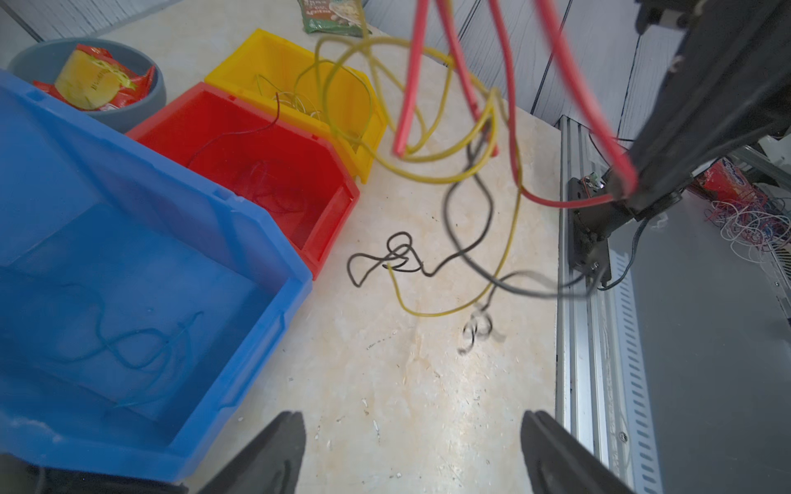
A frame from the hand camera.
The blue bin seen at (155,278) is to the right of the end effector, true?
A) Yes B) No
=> B)
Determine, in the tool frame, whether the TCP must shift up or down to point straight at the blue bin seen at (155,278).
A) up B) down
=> B)
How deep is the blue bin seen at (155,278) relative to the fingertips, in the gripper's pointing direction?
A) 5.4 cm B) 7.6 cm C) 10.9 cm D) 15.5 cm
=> D)
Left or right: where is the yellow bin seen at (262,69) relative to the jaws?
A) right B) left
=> B)
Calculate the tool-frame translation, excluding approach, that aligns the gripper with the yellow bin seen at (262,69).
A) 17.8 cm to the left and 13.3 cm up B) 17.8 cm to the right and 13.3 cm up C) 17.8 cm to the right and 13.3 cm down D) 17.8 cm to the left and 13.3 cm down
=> A)
